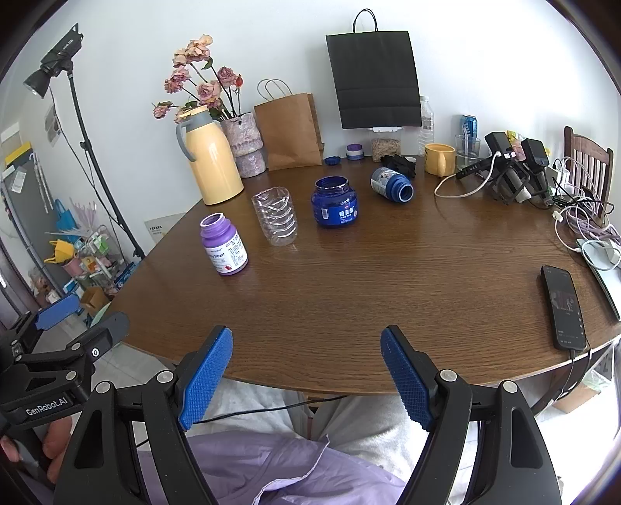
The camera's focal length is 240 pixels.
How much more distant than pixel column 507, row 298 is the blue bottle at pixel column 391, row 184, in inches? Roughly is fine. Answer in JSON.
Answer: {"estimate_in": 8}
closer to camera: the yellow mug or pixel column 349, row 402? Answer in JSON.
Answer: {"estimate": "pixel column 349, row 402"}
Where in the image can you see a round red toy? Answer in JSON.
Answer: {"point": null}
